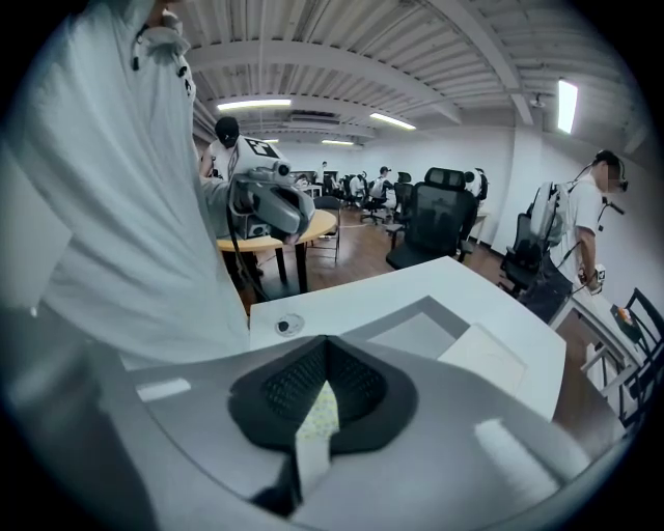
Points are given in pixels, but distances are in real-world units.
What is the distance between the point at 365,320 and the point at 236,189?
0.355 metres

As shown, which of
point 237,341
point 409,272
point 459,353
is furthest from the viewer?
point 409,272

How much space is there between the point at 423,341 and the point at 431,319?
0.071 meters

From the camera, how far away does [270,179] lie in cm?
20.6

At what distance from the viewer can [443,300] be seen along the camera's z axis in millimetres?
385

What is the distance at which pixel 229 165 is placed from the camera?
204mm

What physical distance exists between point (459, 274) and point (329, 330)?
0.524 m

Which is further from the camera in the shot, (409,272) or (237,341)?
(409,272)

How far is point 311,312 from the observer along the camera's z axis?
362 millimetres

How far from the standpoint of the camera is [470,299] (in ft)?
1.228

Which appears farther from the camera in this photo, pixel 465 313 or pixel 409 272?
pixel 409 272

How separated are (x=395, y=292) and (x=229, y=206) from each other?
0.436m

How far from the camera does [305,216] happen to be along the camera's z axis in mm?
177

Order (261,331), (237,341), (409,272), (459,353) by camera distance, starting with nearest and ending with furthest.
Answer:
(459,353) < (237,341) < (261,331) < (409,272)

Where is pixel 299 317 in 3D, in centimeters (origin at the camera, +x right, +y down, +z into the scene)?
(-7.8, 13.4, 34.5)

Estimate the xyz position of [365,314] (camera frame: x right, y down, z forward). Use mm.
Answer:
(78, 130, 357)

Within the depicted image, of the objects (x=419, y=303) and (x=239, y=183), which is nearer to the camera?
(x=239, y=183)

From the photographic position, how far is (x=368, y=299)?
0.402 m

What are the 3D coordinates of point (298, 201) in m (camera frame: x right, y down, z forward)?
(-0.047, -0.080, 0.203)

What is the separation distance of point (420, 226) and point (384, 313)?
3.933ft

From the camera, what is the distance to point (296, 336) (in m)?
0.301

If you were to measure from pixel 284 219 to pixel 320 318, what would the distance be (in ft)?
0.832

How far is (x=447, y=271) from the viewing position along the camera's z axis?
517 millimetres
